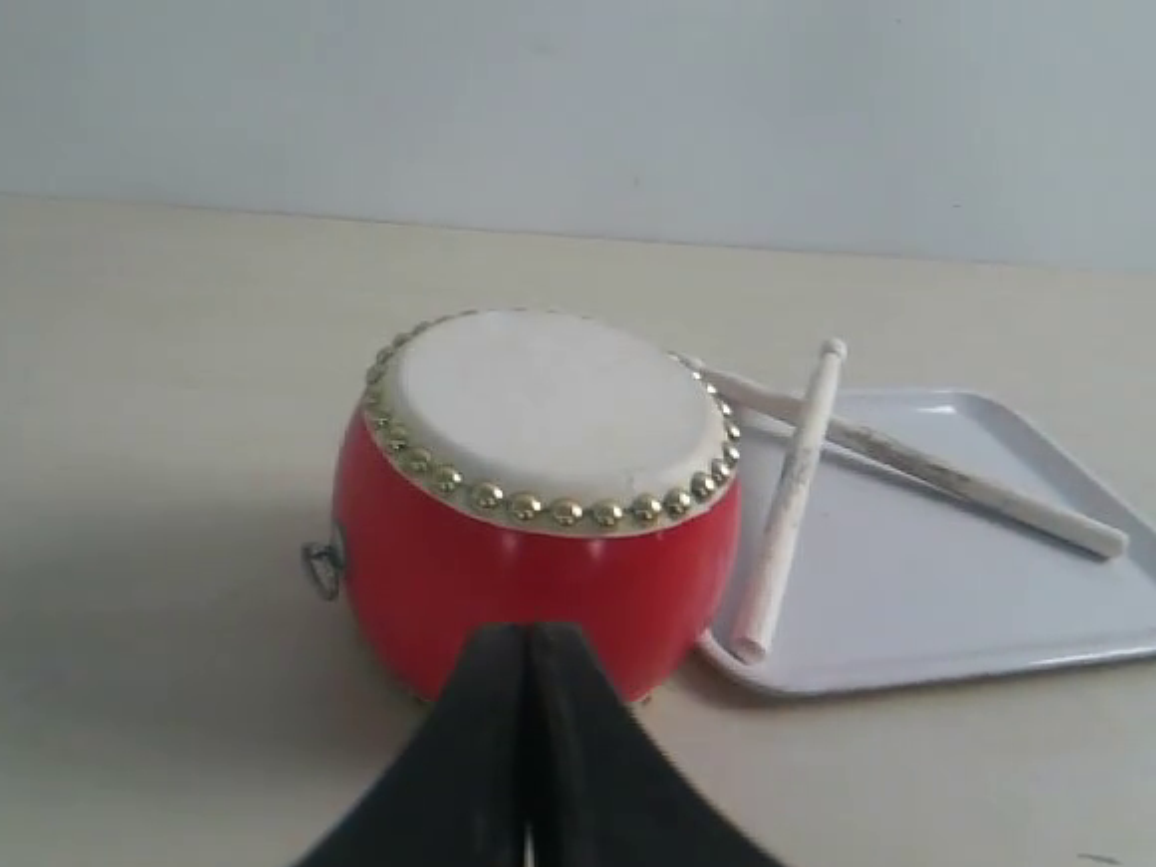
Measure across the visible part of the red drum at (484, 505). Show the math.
Actual size ~ 12.9 cm
Edge pixels: (333, 505), (738, 505)
Size in the image = 738 - 333 = 405 px
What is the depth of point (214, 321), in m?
0.532
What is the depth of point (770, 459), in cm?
49.1
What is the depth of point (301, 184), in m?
0.652
